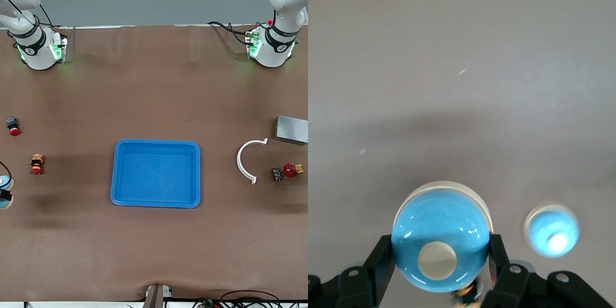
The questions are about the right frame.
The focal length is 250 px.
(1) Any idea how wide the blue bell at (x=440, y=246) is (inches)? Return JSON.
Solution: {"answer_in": 2.1}
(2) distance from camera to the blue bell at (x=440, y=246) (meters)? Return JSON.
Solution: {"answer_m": 0.122}
